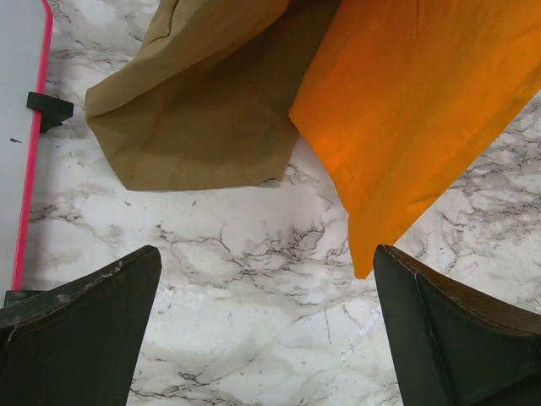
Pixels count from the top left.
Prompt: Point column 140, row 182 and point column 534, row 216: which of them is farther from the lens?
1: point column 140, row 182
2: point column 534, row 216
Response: 2

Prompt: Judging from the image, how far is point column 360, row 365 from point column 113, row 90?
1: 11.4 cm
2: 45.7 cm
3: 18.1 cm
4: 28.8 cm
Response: 4

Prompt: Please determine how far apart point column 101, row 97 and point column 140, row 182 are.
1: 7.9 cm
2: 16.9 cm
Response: 1

